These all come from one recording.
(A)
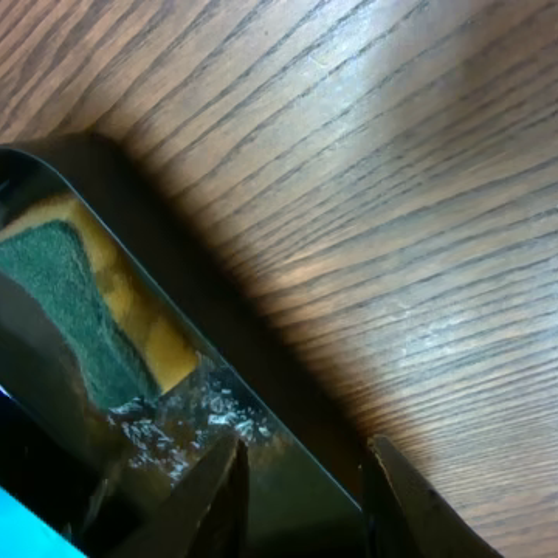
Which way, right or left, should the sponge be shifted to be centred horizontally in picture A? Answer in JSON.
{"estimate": "right"}
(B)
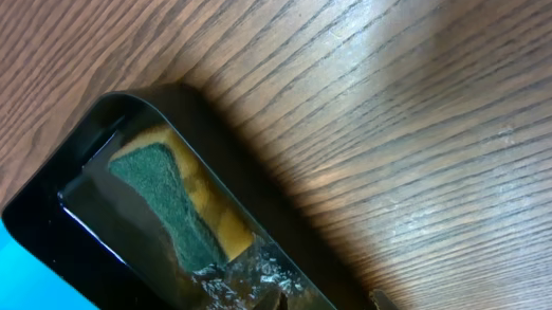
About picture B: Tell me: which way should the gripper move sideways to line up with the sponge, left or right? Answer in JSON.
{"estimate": "left"}
